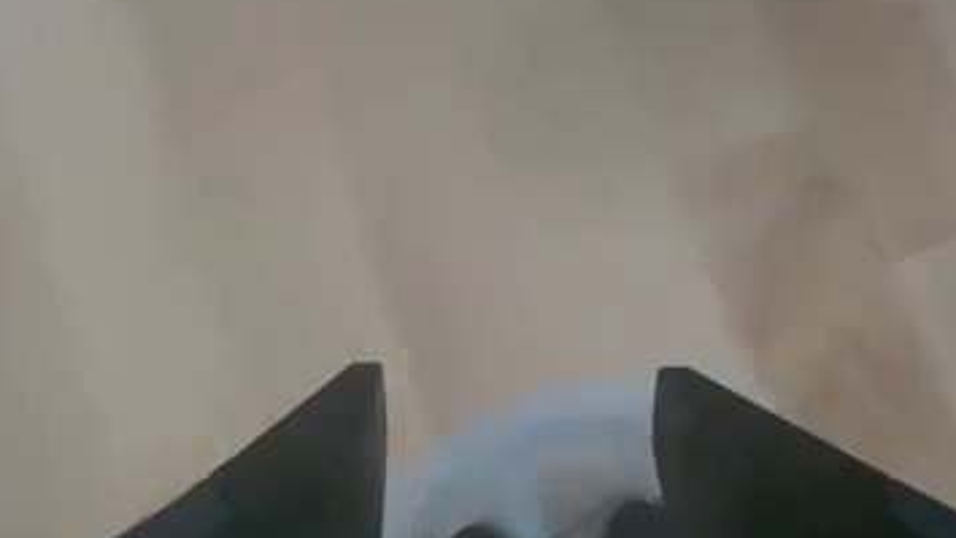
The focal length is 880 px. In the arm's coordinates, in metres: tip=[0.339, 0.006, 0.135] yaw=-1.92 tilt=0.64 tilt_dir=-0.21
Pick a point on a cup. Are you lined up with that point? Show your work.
Cup: pixel (533, 517)
Where the gripper would land if it went straight down: (539, 474)
Gap right in the image ≈ -0.002 m
Gap up in the image ≈ -0.011 m
Image right, in the arm's axes = (cos(yaw), sin(yaw)) = (cos(-1.92), sin(-1.92)) = (-0.342, -0.940)
Image up, in the arm's axes = (-sin(yaw), cos(yaw)) = (0.940, -0.342)
Move = gap right · image right + gap up · image up = -0.002 · (-0.342, -0.940) + (-0.011) · (0.940, -0.342) = (-0.010, 0.006) m
Target = tip + move = (0.339, 0.006) + (-0.010, 0.006) = (0.329, 0.012) m
Length of the move = √((-0.010)² + 0.006²) = 0.012 m
Lined up (within 0.02 m)? 0.012 < 0.02, so yes
